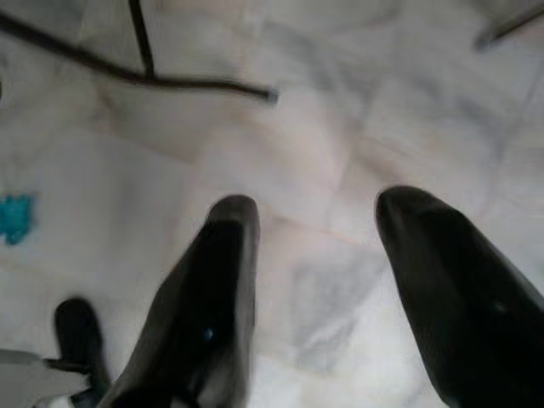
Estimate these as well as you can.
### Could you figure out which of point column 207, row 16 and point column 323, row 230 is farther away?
point column 207, row 16

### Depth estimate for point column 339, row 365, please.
625mm

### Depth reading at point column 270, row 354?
624mm

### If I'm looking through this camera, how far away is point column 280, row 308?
635mm

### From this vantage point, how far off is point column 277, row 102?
707mm

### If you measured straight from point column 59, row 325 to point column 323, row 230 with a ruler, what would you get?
503mm

